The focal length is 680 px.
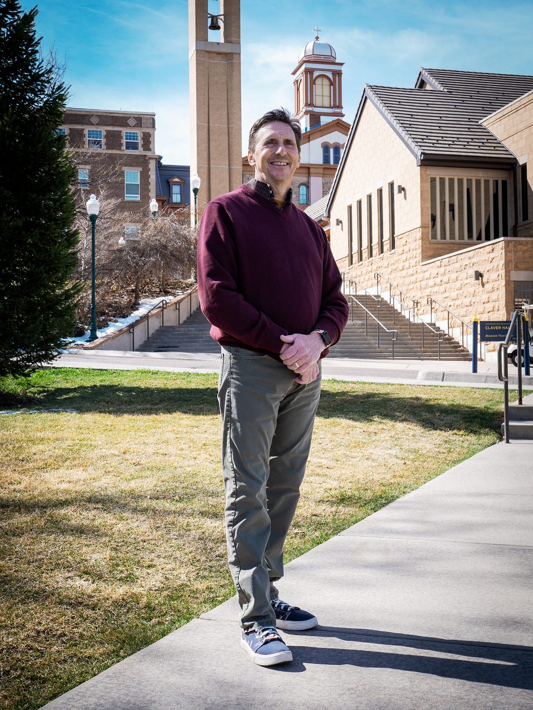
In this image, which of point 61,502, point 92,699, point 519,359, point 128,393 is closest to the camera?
point 92,699

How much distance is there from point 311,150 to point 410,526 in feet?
175

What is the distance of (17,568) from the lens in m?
3.65

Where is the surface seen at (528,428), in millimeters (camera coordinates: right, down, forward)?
(3129, 884, 8172)

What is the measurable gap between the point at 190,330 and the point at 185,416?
14591mm

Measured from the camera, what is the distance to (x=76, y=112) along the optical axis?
49438 mm

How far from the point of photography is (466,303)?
2227cm

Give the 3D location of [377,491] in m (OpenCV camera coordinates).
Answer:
(0.92, 1.14, 5.66)

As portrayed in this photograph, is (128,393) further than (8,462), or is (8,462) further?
(128,393)

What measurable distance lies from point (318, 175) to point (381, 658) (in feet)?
175

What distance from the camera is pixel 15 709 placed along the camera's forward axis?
232cm

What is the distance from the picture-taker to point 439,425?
8.74m

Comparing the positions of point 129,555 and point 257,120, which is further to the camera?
point 129,555

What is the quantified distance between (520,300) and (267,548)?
19.0m

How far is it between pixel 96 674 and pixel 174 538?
170cm

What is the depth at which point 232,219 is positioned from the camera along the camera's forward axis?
9.48ft

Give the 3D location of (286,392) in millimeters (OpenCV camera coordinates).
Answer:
(84, 161, 2934)

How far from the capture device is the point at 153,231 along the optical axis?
2534 cm

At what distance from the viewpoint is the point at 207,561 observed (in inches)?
153

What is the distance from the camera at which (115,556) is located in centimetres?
392

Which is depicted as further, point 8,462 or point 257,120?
point 8,462

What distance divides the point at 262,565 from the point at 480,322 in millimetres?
13761

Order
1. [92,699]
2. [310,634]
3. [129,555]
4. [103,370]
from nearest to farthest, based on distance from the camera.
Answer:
1. [92,699]
2. [310,634]
3. [129,555]
4. [103,370]
